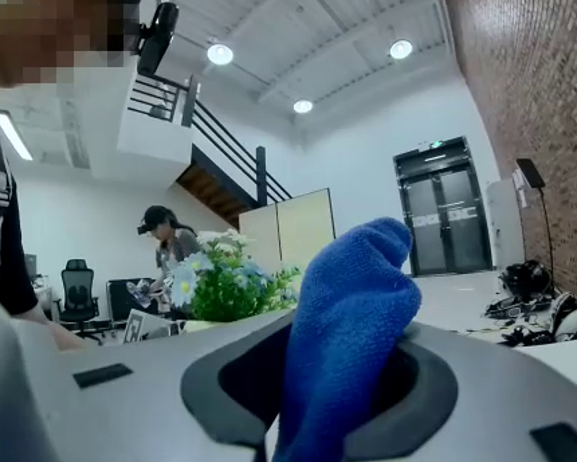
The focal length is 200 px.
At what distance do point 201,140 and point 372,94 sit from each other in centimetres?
491.7

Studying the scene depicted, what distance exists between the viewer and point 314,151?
6495 mm

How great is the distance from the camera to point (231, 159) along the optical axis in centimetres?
378.2

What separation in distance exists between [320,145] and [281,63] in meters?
2.815

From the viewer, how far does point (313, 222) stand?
2623mm

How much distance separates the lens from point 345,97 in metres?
5.530

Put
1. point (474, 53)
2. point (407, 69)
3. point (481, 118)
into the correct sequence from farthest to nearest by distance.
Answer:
point (407, 69) > point (481, 118) > point (474, 53)

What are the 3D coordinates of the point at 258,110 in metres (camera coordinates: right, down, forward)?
(-1.050, -3.736, 5.782)

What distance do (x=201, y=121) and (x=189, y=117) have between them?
1.118 feet

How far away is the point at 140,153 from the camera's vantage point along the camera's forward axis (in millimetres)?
2500

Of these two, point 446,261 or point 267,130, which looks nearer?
point 446,261

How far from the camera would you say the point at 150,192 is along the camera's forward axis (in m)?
3.771

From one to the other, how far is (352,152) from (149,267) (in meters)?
5.812

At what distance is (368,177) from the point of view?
17.225ft

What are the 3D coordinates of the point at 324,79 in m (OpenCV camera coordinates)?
(0.957, -4.650, 5.200)

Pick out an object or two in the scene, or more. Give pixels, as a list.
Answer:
- flowers (222, 278)
- blue cloth (337, 344)

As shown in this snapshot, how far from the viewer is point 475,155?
3.260m

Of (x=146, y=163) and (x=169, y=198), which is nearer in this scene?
(x=146, y=163)
